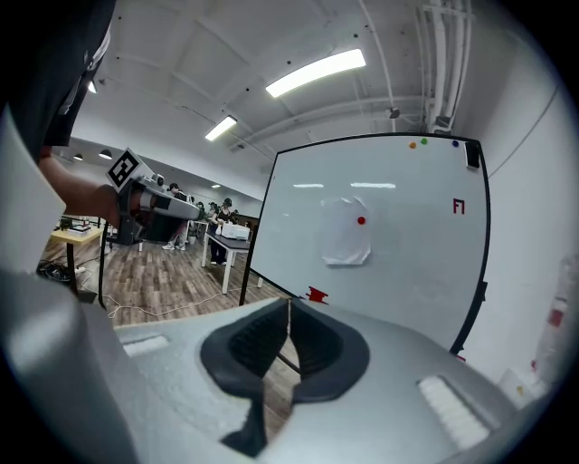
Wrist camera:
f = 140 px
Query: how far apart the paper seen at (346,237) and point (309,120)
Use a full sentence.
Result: The vector from the paper seen at (346,237) to point (309,120) has a length of 3.179 meters.
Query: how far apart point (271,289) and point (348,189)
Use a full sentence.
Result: The vector from point (271,289) to point (348,189) has a length of 2.460 meters.
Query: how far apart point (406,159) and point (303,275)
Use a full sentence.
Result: The vector from point (406,159) to point (303,275) has a length of 0.732 meters.
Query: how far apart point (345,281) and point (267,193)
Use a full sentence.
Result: The vector from point (345,281) to point (267,193) has a length of 0.768 meters.
